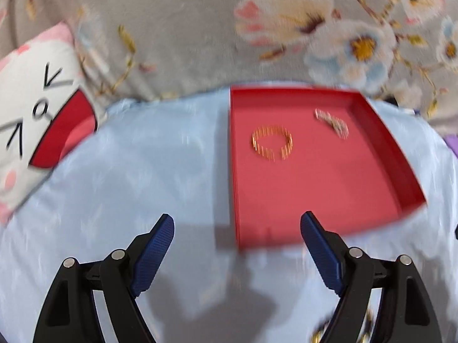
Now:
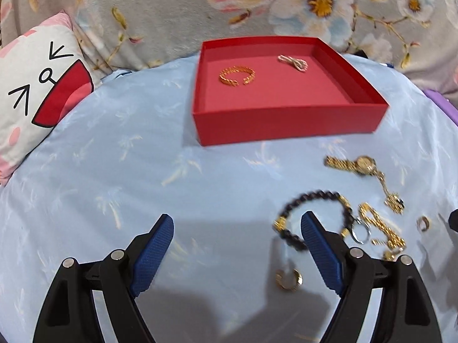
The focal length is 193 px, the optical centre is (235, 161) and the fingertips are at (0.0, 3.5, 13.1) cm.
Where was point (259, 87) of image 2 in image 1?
[296, 160]
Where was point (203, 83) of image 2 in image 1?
[234, 148]
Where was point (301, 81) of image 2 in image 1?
[342, 153]
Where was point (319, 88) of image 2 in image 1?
[360, 166]
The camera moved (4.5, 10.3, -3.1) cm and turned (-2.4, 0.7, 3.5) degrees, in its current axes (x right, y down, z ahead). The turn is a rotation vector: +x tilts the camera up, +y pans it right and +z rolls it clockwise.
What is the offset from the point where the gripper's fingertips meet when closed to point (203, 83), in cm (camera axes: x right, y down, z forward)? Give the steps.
Match in image 1: (234, 148)
Lens distortion: too large to triangulate
Depth by eye ≈ 26.7 cm
Right of the camera ≈ -4.8 cm
Down from the camera ≈ -11.6 cm
From the fingertips = (right, down, depth) − fingertips = (-4.8, -11.6, 26.7) − (0.0, 3.5, 13.1) = (-4.8, -15.1, 13.6) cm
Between the fingers? no
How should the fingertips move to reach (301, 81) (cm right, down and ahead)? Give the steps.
Match in image 1: (342, 153)
Lens distortion: too large to triangulate
Depth by eye ≈ 29.5 cm
Right of the camera ≈ 11.3 cm
Down from the camera ≈ -13.7 cm
From the fingertips = (right, down, depth) − fingertips = (11.3, -13.7, 29.5) − (0.0, 3.5, 13.1) = (11.3, -17.2, 16.4) cm
Between the fingers? no
